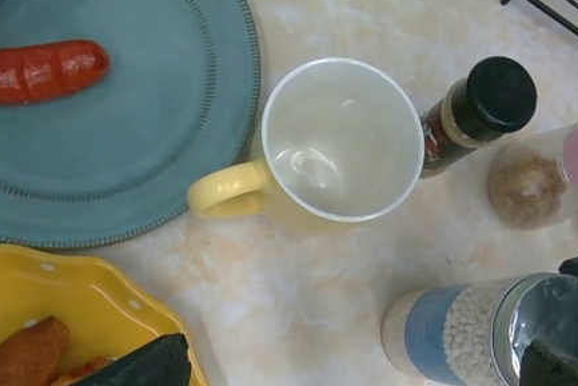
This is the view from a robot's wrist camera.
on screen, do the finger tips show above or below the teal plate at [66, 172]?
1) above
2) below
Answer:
2)
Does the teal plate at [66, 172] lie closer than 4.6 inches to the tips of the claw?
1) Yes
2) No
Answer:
2)
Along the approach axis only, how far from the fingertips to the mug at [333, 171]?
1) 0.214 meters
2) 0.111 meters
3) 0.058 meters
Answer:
1)
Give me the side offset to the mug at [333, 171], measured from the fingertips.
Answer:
0.010 meters left.
